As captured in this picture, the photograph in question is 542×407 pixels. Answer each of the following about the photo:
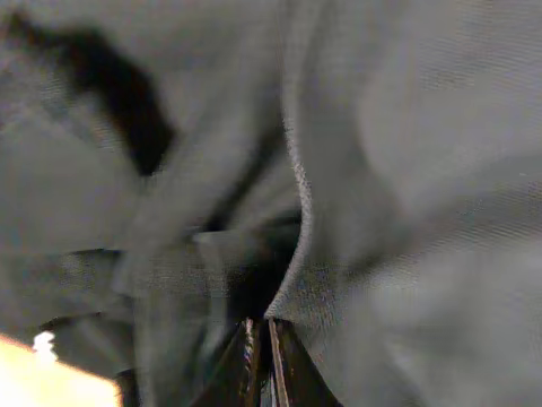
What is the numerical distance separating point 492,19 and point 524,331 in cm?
7.9

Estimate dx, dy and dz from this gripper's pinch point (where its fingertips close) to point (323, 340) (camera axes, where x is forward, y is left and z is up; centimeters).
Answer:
(1.8, -1.6, -0.8)

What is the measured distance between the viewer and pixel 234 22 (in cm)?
10.2

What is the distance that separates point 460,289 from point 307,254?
4.4 cm

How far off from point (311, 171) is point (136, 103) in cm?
6.2

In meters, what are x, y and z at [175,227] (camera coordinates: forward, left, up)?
(0.113, 0.029, -0.008)

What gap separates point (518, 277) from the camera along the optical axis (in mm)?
94

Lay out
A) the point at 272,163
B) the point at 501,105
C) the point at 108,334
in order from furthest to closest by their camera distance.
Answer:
the point at 108,334, the point at 272,163, the point at 501,105

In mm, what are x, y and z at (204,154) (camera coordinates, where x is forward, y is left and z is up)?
(107, 19, 14)

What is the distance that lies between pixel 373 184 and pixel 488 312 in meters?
0.047

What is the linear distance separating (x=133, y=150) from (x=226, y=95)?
35mm

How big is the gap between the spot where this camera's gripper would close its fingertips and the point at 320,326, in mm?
22

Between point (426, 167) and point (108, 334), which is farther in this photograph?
point (108, 334)

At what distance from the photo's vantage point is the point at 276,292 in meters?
0.109

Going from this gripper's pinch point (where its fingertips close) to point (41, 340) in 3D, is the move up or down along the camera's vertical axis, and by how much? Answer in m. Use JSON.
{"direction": "down", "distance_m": 0.032}

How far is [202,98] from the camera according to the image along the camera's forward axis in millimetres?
110

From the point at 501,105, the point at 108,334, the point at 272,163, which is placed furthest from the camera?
the point at 108,334

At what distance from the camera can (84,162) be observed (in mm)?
120

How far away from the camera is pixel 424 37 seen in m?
0.087

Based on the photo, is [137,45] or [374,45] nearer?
[374,45]

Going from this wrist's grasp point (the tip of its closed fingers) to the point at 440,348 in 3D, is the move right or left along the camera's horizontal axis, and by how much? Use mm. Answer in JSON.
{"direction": "right", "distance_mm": 51}

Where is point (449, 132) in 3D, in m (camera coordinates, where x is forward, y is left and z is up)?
(0.093, -0.046, 0.018)

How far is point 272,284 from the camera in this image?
110 mm

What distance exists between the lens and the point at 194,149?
10.8 cm

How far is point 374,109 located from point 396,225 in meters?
0.034

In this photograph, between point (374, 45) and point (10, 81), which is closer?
point (374, 45)

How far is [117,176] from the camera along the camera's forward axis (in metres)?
0.116
